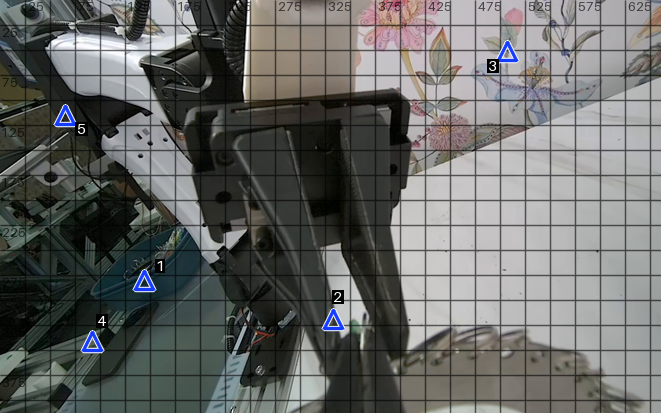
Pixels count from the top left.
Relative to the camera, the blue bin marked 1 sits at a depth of seventy-eight centimetres.
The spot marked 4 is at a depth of seventy-nine centimetres.
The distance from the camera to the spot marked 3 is fifty-eight centimetres.
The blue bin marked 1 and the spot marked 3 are eighty-six centimetres apart.
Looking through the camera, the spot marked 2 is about ten centimetres away.
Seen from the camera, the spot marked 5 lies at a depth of thirty-eight centimetres.
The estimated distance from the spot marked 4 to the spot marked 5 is fifty-eight centimetres.
